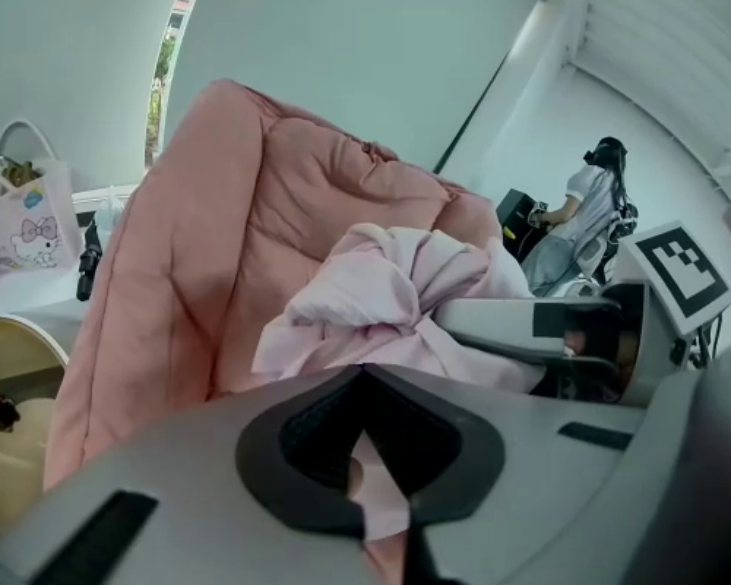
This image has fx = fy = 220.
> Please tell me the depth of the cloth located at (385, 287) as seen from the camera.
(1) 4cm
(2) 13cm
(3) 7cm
(2) 13cm
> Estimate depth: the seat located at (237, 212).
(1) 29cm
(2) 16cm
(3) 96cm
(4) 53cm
(1) 29cm
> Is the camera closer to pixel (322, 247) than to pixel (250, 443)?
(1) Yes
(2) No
(2) No
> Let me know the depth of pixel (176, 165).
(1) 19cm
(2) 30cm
(1) 19cm
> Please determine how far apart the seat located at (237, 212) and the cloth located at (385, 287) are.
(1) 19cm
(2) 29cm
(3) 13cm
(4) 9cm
(2) 29cm
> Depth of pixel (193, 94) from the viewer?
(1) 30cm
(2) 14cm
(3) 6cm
(1) 30cm
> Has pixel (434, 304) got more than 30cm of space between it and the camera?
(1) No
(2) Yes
(1) No
